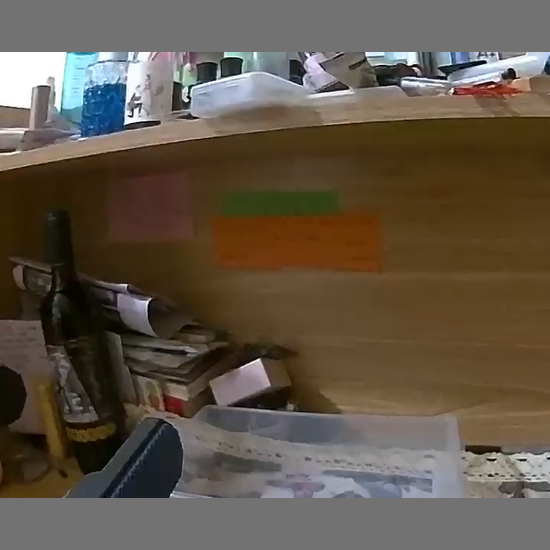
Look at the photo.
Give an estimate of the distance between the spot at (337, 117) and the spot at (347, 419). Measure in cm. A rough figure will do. 28 centimetres
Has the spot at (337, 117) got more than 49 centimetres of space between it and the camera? No
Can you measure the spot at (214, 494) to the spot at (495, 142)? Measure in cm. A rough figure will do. 43 centimetres
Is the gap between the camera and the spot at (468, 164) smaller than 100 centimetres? Yes
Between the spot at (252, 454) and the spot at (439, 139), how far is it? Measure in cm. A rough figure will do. 37 centimetres
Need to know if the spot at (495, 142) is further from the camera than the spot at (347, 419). No
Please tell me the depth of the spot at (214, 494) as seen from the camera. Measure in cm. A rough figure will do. 44 centimetres
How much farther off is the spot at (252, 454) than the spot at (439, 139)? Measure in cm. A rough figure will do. 12 centimetres
